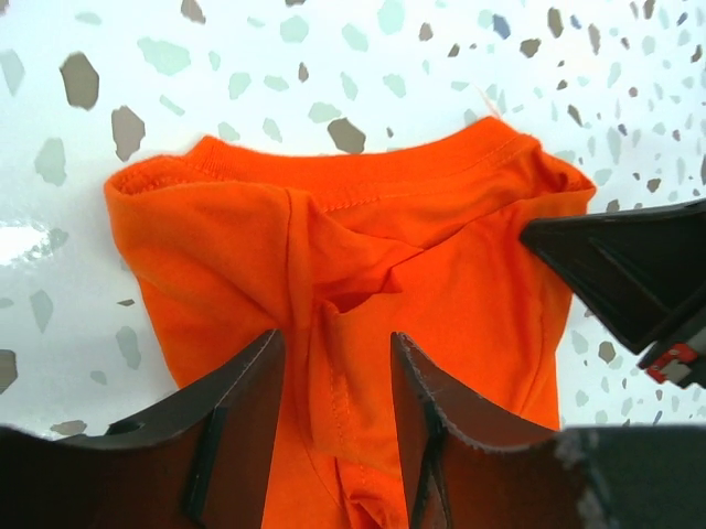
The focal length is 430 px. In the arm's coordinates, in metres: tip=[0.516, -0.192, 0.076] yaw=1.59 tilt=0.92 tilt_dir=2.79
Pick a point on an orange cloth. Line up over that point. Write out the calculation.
Orange cloth: pixel (342, 252)
Where the gripper would land: (307, 327)
Gap right in the picture: about 0.018 m
Gap up in the picture: about 0.031 m
Picture right, in the arm's axes = (cos(yaw), sin(yaw)) = (cos(1.59), sin(1.59)) = (-0.019, 1.000)
Picture up, in the arm's axes = (-sin(yaw), cos(yaw)) = (-1.000, -0.019)
Move = gap right * picture right + gap up * picture up = 0.018 * (-0.019, 1.000) + 0.031 * (-1.000, -0.019) = (-0.031, 0.017) m
Target = tip + move = (0.516, -0.192) + (-0.031, 0.017) = (0.485, -0.175) m
Length of the move = sqrt((-0.031)^2 + 0.017^2) = 0.035 m
Already lined up (within 0.02 m)? 0.035 >= 0.02, so no
